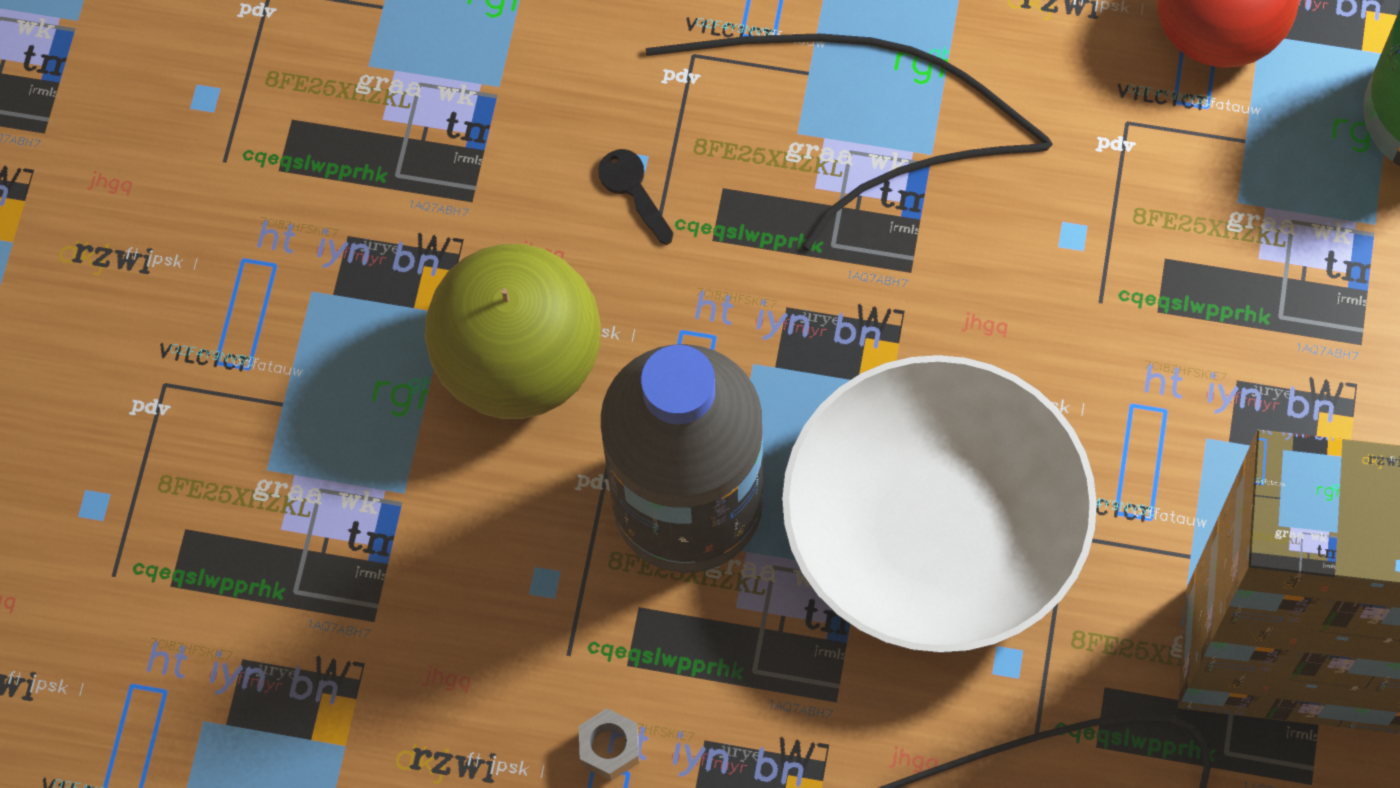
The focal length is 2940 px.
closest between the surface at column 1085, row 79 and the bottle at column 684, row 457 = bottle at column 684, row 457
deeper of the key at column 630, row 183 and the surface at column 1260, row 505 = key at column 630, row 183
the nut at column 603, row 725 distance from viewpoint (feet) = 4.3
